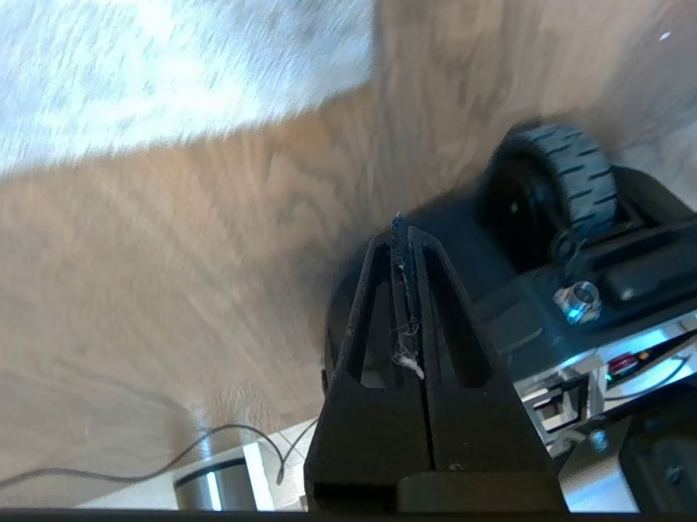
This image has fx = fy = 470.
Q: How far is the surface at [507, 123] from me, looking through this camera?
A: 50.6 cm
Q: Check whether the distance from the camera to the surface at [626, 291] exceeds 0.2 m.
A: Yes
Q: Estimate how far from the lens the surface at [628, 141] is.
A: 60.7 cm
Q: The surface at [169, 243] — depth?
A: 48.9 cm
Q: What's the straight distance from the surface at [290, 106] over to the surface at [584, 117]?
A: 36.6 cm
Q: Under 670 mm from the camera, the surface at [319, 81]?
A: Yes
